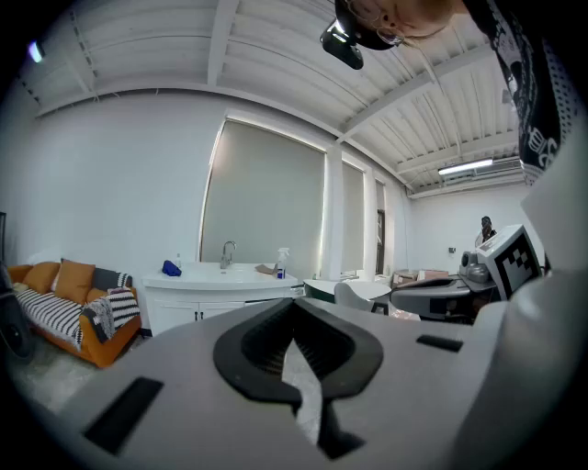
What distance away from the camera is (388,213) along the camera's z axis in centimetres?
293.9

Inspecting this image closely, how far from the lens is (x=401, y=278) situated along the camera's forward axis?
7.843ft

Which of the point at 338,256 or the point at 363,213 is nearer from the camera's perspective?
the point at 338,256

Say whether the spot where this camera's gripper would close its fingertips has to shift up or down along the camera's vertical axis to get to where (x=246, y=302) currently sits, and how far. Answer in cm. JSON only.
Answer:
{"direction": "down", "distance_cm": 41.8}

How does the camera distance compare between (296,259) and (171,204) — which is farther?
(296,259)

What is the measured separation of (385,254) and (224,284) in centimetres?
336.3

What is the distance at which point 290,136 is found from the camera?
1.805m

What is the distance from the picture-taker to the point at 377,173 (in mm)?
2574

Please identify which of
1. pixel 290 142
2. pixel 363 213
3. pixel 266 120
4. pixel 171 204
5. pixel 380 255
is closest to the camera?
pixel 171 204

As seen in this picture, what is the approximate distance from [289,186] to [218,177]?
895mm

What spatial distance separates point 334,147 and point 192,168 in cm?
205.0

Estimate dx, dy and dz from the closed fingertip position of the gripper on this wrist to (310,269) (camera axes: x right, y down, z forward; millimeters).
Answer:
(244, 457, 1791)

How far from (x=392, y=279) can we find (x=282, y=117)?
375.5cm

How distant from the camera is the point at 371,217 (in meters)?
2.464

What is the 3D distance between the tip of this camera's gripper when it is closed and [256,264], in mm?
1298

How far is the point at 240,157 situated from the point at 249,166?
0.529ft

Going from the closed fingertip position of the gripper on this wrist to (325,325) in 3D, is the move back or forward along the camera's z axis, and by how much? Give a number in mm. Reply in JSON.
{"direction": "back", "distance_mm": 50}

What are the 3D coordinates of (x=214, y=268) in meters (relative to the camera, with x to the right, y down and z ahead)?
(-0.688, 0.315, 1.118)

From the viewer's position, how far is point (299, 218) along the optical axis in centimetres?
185.3

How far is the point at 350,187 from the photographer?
7.838 ft

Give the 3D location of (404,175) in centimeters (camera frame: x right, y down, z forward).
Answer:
(295.6, -151.2, 289.6)

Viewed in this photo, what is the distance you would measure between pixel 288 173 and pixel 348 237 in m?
1.442

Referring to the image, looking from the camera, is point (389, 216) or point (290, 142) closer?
point (290, 142)

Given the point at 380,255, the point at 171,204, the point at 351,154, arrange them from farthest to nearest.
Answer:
the point at 380,255 → the point at 351,154 → the point at 171,204

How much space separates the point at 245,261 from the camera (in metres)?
1.483

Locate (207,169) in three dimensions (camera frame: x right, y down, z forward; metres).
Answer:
(-0.841, -0.634, 1.177)

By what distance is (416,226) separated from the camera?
127.47 inches
